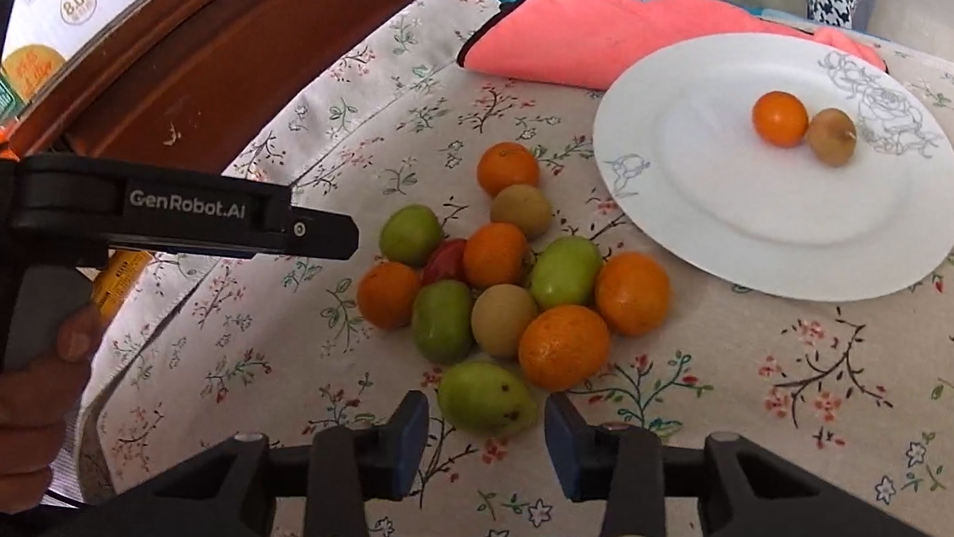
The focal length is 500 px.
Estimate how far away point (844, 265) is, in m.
0.168
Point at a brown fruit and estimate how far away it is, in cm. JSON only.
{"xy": [832, 135], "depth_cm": 19.3}
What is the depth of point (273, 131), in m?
0.350
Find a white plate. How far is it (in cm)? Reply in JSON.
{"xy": [759, 249], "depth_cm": 18.7}
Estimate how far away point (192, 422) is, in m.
0.245
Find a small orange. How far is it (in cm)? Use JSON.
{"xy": [780, 119], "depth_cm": 20.7}
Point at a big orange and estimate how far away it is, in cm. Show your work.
Location: (562, 348)
Edges: (543, 311), (583, 381)
Size in pixels = √((583 − 543)² + (381 − 311)²) = 81 px
Actual size ≈ 2.9 cm
Distance from the camera = focal length × actual size ÷ size in pixels = 500 × 2.9 ÷ 81 = 17.9 cm
